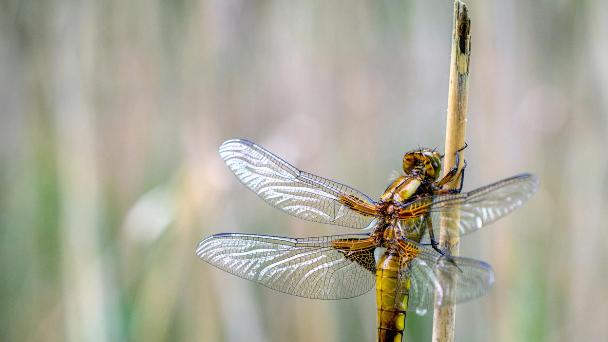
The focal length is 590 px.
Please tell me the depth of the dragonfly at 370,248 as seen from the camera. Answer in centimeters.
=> 10.4 centimeters
